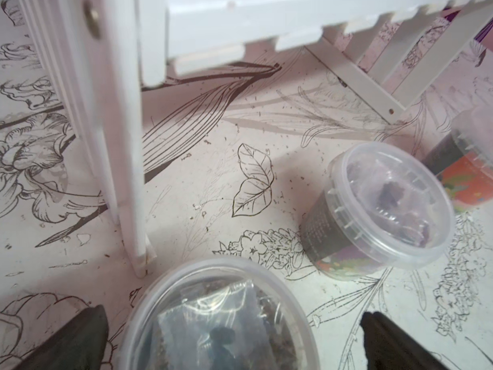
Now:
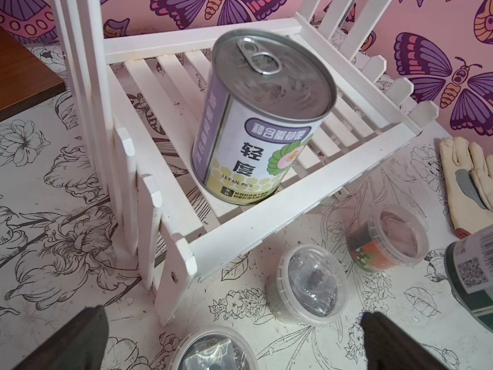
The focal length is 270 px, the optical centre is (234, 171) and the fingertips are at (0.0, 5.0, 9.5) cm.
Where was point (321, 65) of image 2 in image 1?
out of view
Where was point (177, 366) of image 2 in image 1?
[138, 327]
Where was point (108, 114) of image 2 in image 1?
out of view
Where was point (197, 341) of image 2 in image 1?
[185, 283]
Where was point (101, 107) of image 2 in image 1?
out of view
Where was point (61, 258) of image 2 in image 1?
out of view
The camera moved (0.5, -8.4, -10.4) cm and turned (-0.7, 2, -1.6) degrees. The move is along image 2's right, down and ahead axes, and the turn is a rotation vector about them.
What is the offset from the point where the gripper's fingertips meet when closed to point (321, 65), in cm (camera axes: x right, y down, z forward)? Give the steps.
Match in image 1: out of view, so can't triangulate
Depth ≈ 16.8 cm
Right of the camera ≈ 5.5 cm
Down from the camera ≈ -6.2 cm
Offset = (right, down, depth) - fingertips = (5.5, -6.2, 16.8) - (0.0, 5.0, 9.5) = (5.5, -11.2, 7.3) cm
Between the fingers? no
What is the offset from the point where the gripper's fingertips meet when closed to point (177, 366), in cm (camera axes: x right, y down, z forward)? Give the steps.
Match in image 1: (138, 327)
Lens distortion: small
Corrected for the turn = (138, 327) rotated by (0.7, -2, 1.6) degrees = (124, 322)
Disparity in x = 124 - 177 = -53 px
Pixels from centre = 124 - 234 = -110 px
Depth = (focal length × move right - pixels from centre × move ahead) / disparity = (270 × 0.5 - (-110) × (-10.4)) / (-53) = (135 - 1144) / (-53) = -1009 / (-53) = 19.0 cm
Right of the camera ≈ -4.0 cm
Down from the camera ≈ 12.9 cm
Offset = (right, down, depth) - fingertips = (-4.0, 12.9, 19.0) - (0.0, 5.0, 9.5) = (-4.0, 7.9, 9.5) cm
Between the fingers? no
